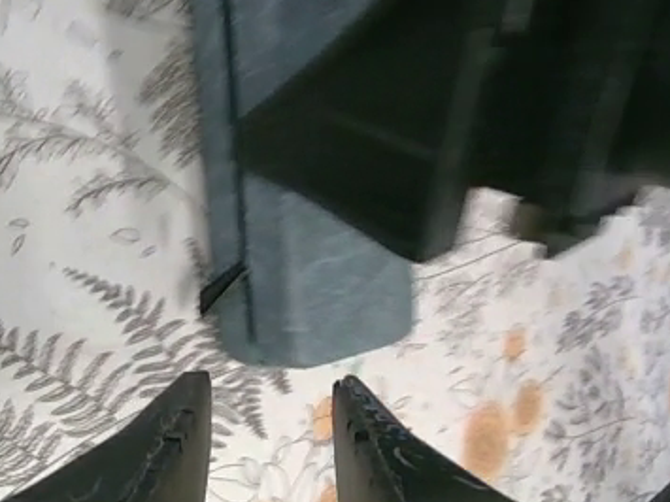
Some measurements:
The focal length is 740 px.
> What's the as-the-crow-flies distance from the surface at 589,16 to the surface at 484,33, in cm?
2.7 centimetres
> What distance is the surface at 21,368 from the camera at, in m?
0.196 metres
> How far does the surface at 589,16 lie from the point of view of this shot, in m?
0.161 metres
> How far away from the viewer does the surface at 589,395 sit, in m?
0.448 metres
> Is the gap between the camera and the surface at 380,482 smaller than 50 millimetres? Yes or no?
no
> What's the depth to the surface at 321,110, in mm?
192 millimetres
